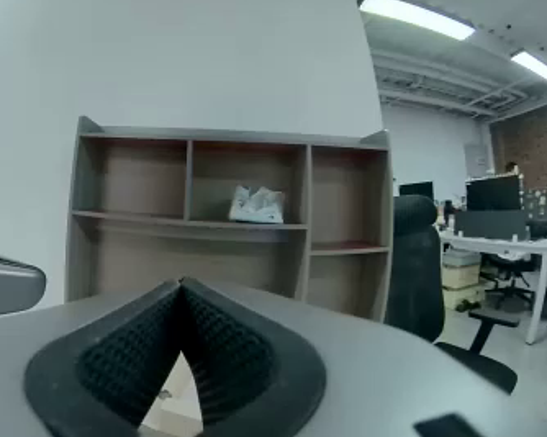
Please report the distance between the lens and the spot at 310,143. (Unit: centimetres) Maybe 64.1 centimetres.
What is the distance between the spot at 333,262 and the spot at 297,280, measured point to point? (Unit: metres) About 0.175 metres apart.
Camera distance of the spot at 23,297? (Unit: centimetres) The spot at 23,297 sits about 9.5 centimetres away.
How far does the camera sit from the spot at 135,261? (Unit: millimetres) It's roughly 668 millimetres from the lens.
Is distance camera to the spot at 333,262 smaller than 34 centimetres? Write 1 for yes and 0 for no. 0
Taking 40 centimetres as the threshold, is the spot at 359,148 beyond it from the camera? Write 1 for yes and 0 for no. 1
